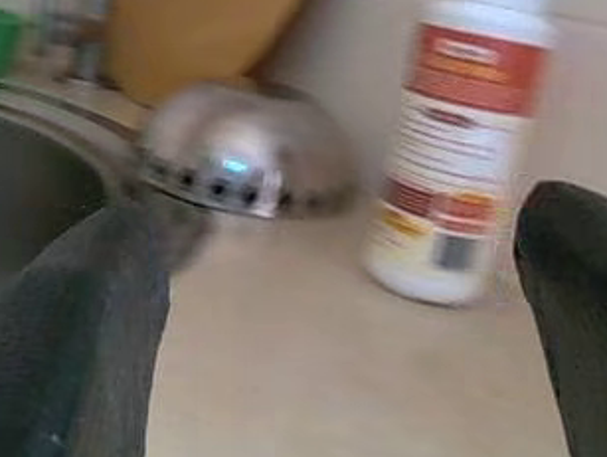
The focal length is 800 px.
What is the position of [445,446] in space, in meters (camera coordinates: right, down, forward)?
(0.038, 0.058, 0.223)

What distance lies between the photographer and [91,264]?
0.255 ft

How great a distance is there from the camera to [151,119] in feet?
1.41

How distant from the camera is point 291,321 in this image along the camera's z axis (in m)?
0.28

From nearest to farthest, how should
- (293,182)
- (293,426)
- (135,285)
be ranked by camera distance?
(135,285)
(293,426)
(293,182)

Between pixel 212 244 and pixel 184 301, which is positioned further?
pixel 212 244

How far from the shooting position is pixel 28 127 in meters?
0.49

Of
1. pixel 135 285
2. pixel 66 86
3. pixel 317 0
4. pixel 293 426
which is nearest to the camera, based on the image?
pixel 135 285

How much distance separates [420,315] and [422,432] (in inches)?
3.57

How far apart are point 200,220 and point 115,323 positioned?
288 mm

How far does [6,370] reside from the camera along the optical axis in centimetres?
6.4

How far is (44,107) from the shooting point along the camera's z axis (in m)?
0.53

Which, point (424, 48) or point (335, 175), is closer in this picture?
point (424, 48)

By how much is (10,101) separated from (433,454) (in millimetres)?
407

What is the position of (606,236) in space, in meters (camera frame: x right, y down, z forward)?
(0.031, 0.001, 0.085)

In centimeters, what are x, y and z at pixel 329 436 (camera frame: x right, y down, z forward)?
(0.7, 5.3, 21.4)

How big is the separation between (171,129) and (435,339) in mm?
189

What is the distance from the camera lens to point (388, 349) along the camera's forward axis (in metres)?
0.28

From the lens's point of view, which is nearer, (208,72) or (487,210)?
(487,210)

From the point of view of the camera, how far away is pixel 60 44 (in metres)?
0.58

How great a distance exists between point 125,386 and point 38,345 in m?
0.01

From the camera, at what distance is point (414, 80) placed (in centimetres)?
32.5
